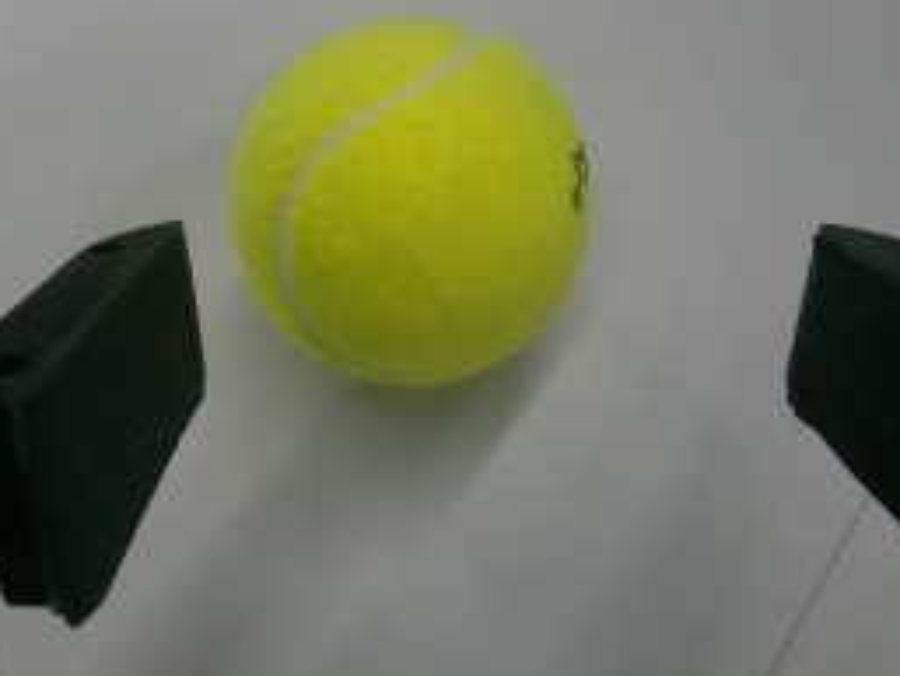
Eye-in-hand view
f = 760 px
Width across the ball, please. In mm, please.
60 mm.
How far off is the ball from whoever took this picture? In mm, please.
112 mm.
